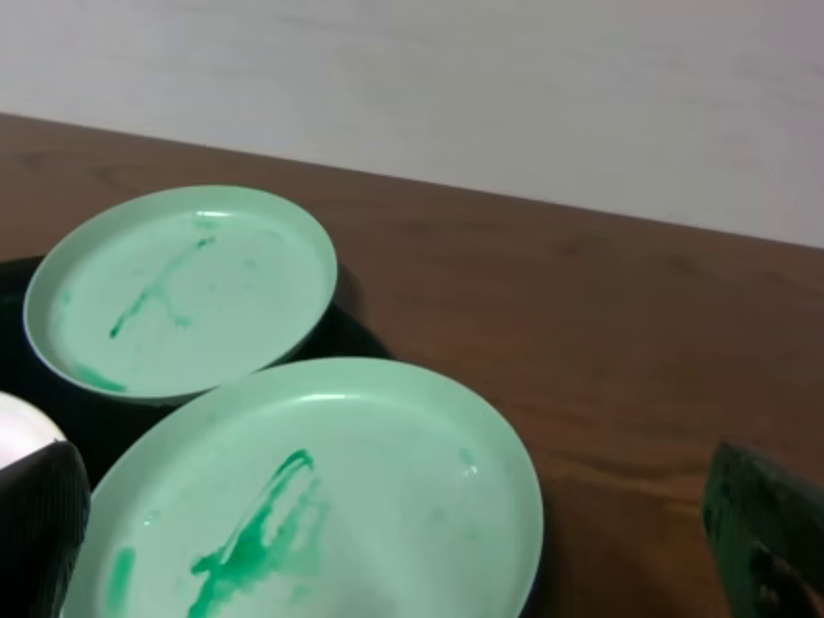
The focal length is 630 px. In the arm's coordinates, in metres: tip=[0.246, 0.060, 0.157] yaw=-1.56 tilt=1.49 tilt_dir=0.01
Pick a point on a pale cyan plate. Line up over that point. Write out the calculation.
Pale cyan plate: at (183, 289)
Where the gripper would land: below the picture
Offset right in the picture ≈ -0.125 m
Offset up in the picture ≈ 0.271 m
Picture right, in the arm's axes = (cos(yaw), sin(yaw)) = (cos(-1.56), sin(-1.56)) = (0.011, -1.000)
Picture up, in the arm's axes = (-sin(yaw), cos(yaw)) = (1.000, 0.011)
Move = offset right × picture right + offset up × picture up = -0.125 × (0.011, -1.000) + 0.271 × (1.000, 0.011) = (0.270, 0.128) m
Goal = tip + move = (0.246, 0.060) + (0.270, 0.128) = (0.516, 0.188) m
Distance to move = √(0.270² + 0.128²) = 0.299 m
Lined up before moving (within 0.02 m)? 0.299 ≥ 0.02, so no
